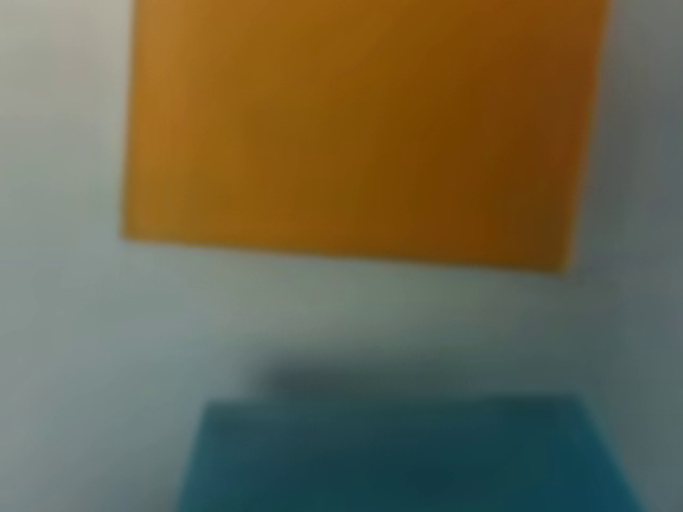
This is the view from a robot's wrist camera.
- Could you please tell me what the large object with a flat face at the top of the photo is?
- It looks like an orange block or panel with straight edges, though the blur makes it hard to be certain.
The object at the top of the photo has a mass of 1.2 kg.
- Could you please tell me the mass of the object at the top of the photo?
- The object at the top has a mass of 1.2 kg.
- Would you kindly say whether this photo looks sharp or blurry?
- Rather blurry
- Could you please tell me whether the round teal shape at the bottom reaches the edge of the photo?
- The teal shape does reach the bottom edge, but it has straight sides rather than being round.
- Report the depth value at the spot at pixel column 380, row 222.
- Around 12.1 centimeters
